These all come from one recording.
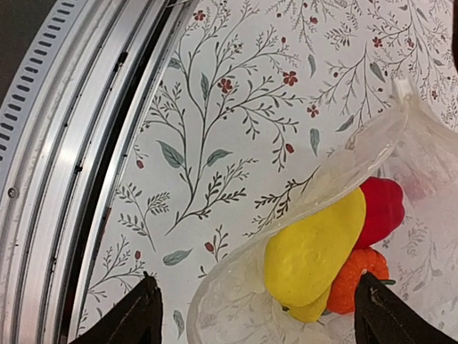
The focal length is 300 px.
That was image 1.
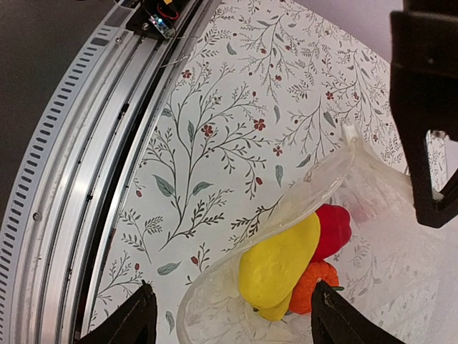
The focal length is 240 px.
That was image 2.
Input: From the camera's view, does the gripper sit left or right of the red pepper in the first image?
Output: left
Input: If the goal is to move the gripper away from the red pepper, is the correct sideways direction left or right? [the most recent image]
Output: left
